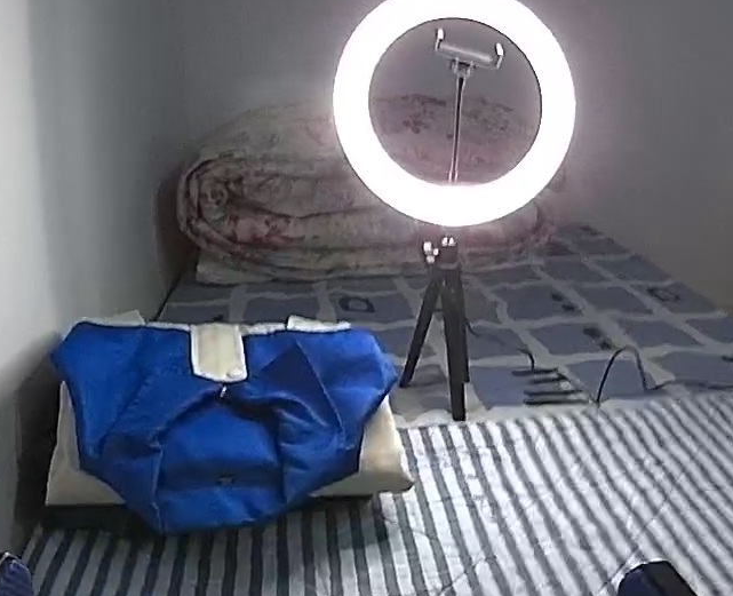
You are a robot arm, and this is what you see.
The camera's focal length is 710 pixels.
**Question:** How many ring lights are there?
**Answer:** Just one.

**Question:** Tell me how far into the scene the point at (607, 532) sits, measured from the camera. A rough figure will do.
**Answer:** 0.6 metres

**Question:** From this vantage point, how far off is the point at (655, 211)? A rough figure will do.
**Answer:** 1.9 metres

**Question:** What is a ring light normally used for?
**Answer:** It is used to light a subject evenly for photos or videos.

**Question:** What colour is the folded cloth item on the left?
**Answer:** It is bright blue with some cream parts.

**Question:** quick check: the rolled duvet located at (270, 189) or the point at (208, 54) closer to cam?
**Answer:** the rolled duvet located at (270, 189)

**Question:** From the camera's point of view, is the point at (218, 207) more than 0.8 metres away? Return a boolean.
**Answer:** true

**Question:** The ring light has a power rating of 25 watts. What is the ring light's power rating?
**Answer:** The ring light is rated at 25 watts.

